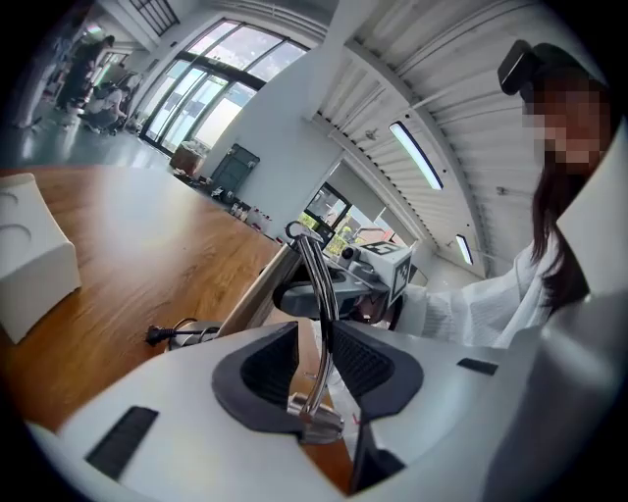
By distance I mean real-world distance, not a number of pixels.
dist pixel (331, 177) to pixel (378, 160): 117 centimeters
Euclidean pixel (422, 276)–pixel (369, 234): 234 centimeters
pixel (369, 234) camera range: 413 centimeters
